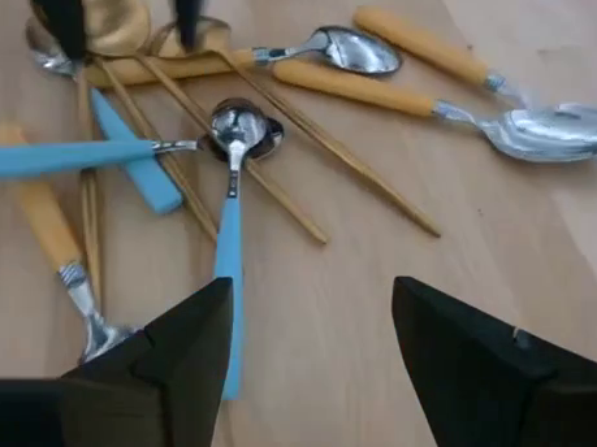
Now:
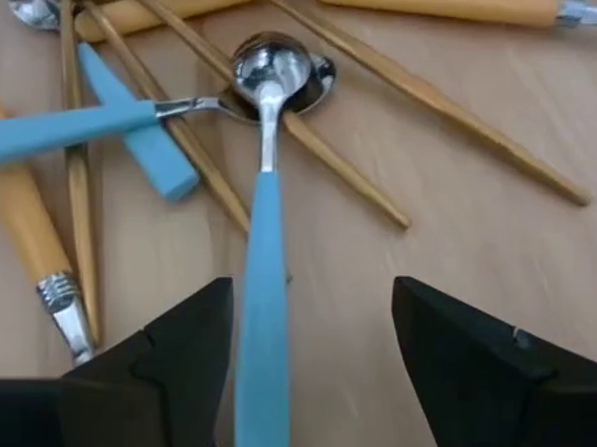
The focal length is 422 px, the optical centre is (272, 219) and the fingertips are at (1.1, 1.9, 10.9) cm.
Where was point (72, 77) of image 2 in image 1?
[86, 115]
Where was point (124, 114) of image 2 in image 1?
[128, 148]
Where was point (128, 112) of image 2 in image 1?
[131, 146]
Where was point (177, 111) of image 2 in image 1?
[167, 149]
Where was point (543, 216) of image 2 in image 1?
[413, 243]
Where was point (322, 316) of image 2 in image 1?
[266, 303]
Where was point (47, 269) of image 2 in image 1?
[63, 258]
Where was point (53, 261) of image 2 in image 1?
[68, 252]
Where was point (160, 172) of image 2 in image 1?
[153, 193]
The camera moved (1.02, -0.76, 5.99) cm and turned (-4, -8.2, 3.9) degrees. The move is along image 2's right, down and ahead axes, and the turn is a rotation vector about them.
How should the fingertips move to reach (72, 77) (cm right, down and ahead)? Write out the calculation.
Same point in image 1: (86, 115)
Lens distortion: small
With the camera's turn undone = (86, 115) rotated by (4, 8.2, -3.9) degrees = (144, 100)
Disparity in x = 144 - 72 = 72 px
Pixels from centre = 144 - 272 = -128 px
Depth = (focal length * move right - pixels from centre * move ahead) / disparity = (422 * 1.02 - (-128) * 5.99) / 72 = (430.44 - (-766.72)) / 72 = 1197.16 / 72 = 16.6 cm
Right of the camera = (x - centre x) * depth / focal length = (72 - 272) * 16.6 / 422 = -7.9 cm
Down from the camera = (y - centre y) * depth / focal length = (77 - 219) * 16.6 / 422 = -5.6 cm
Offset = (right, down, depth) - fingertips = (-7.9, -5.6, 16.6) - (1.1, 1.9, 10.9) = (-9.0, -7.5, 5.7) cm
Is that point where the fingertips would close? no
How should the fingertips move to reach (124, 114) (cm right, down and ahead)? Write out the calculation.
Same point in image 1: (128, 148)
Lens distortion: small
With the camera's turn undone = (128, 148) rotated by (4, 8.2, -3.9) degrees = (186, 128)
Disparity in x = 186 - 124 = 62 px
Pixels from centre = 186 - 272 = -86 px
Depth = (focal length * move right - pixels from centre * move ahead) / disparity = (422 * 1.02 - (-86) * 5.99) / 62 = (430.44 - (-515.14)) / 62 = 945.58 / 62 = 15.3 cm
Right of the camera = (x - centre x) * depth / focal length = (124 - 272) * 15.3 / 422 = -5.4 cm
Down from the camera = (y - centre y) * depth / focal length = (114 - 219) * 15.3 / 422 = -3.8 cm
Offset = (right, down, depth) - fingertips = (-5.4, -3.8, 15.3) - (1.1, 1.9, 10.9) = (-6.5, -5.7, 4.4) cm
Is that point where the fingertips would close? no
